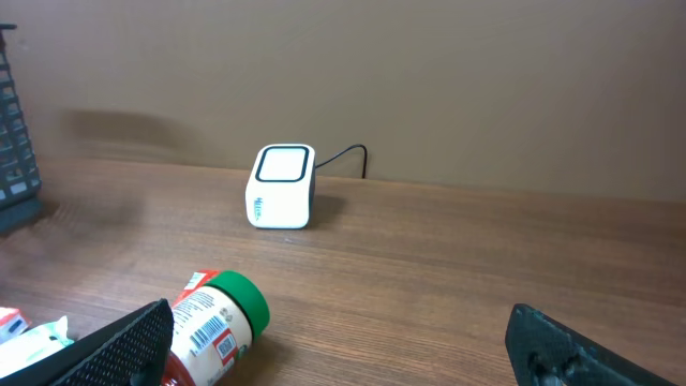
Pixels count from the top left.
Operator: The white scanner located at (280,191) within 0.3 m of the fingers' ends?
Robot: No
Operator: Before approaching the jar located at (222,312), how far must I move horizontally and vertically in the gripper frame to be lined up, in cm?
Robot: left by 9.1, down by 12.5
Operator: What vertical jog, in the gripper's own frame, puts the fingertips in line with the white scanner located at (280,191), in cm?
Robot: down by 12.6
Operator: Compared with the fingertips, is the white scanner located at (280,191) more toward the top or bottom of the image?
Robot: Top
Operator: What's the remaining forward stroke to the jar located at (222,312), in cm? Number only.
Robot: 13.2
